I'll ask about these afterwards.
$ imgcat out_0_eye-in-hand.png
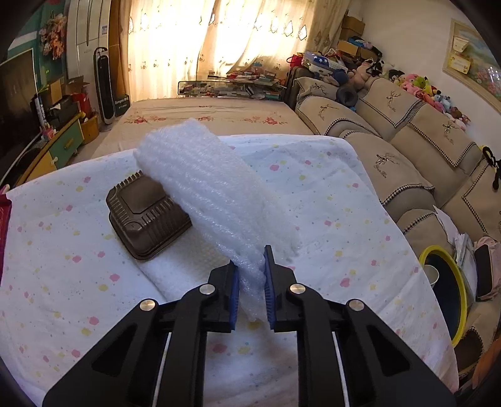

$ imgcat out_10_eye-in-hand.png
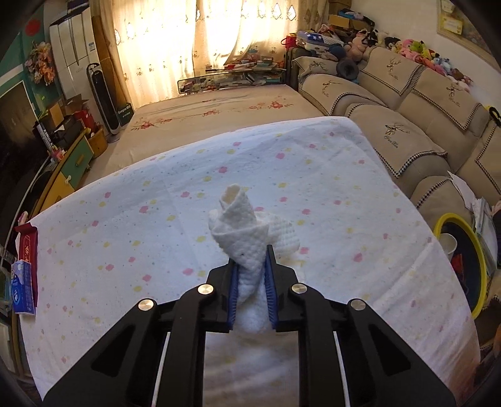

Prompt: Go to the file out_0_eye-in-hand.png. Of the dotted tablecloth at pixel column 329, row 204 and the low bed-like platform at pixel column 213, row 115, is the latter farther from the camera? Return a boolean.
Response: True

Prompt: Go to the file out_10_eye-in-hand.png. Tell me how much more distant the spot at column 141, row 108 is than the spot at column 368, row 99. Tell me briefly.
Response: 688 millimeters more distance.

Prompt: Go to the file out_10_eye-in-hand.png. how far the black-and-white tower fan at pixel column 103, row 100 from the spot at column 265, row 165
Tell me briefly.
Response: About 2187 millimeters.

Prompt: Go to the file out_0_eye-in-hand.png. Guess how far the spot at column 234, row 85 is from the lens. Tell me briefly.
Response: 1909 millimeters from the camera.

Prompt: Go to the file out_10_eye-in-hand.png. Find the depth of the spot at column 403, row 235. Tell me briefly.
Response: About 167 millimeters from the camera.

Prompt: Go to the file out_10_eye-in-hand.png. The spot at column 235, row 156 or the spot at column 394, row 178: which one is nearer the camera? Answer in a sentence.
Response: The spot at column 235, row 156 is the nearer one.

